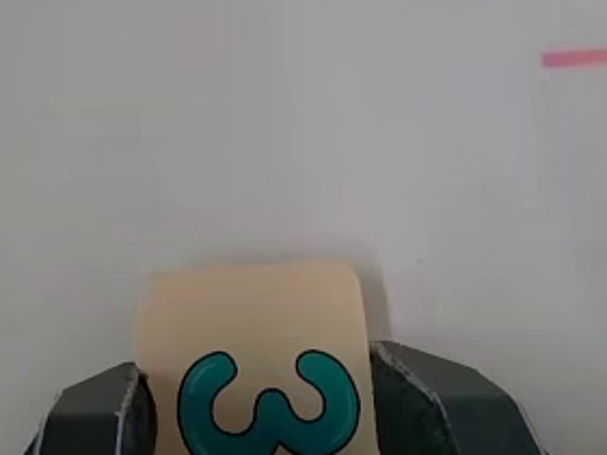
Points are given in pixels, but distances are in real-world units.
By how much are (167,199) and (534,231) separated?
1.94 inches

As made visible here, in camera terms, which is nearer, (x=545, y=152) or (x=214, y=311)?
(x=214, y=311)

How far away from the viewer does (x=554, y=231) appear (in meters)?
0.120

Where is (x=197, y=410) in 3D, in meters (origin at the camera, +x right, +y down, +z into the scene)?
(-0.012, 0.021, 0.096)

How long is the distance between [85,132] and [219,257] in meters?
0.026

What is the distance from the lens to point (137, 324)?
0.100 metres

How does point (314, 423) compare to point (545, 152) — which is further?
point (545, 152)

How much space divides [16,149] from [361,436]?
0.061 metres

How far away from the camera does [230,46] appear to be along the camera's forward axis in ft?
0.413

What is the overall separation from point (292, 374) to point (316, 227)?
0.078 feet

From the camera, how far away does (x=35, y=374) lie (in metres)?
0.102

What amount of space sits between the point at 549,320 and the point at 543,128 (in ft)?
0.094

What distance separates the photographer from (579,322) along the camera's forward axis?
0.114m

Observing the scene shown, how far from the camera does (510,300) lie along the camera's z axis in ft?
0.375

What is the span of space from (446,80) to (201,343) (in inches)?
2.15

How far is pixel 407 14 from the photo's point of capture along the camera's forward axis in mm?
132

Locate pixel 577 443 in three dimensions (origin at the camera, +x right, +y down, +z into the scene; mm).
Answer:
(33, 27, 106)

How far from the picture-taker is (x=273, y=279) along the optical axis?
0.104 metres

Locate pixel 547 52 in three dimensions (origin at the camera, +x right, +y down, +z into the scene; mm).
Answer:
(35, -25, 132)

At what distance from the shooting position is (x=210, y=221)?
114mm
